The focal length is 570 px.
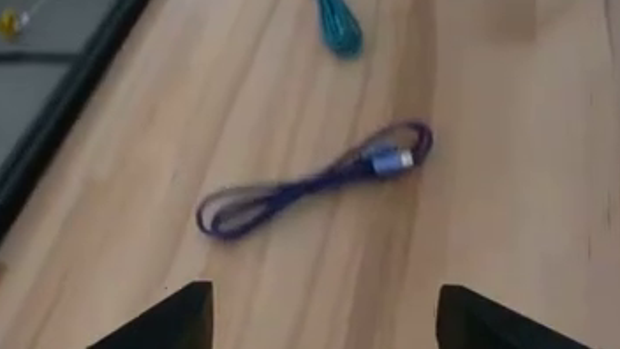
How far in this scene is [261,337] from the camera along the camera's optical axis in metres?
0.300

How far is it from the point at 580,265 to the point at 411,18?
240 millimetres

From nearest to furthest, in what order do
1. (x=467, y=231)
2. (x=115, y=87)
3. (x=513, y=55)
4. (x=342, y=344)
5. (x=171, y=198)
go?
1. (x=342, y=344)
2. (x=467, y=231)
3. (x=171, y=198)
4. (x=513, y=55)
5. (x=115, y=87)

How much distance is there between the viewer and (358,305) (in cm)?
30.3

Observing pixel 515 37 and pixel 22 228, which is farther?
pixel 515 37

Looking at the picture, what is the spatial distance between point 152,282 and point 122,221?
58mm

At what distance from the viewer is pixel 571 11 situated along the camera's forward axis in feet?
1.410

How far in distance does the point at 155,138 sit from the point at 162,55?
100mm

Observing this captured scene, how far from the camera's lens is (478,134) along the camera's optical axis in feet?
1.207

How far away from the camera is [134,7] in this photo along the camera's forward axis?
0.533 metres

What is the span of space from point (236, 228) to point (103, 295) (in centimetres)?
9.0

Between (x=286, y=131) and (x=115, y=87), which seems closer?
(x=286, y=131)

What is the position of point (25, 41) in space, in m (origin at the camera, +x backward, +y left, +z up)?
(-2.259, 1.136, 0.529)

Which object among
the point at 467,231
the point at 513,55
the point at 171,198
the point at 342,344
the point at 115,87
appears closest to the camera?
the point at 342,344

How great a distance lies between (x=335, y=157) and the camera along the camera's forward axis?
0.375m

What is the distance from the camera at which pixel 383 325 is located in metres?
0.293

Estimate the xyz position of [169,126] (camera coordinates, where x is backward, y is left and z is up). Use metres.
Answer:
(-0.426, 0.105, 0.036)

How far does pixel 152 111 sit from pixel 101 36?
0.374ft

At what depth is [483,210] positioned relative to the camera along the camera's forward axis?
0.330 m

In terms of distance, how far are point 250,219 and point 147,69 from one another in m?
0.200

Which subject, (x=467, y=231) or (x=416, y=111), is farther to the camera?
(x=416, y=111)

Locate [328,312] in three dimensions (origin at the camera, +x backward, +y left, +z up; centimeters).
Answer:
(-30.3, -1.0, -7.4)

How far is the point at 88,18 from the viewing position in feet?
7.445
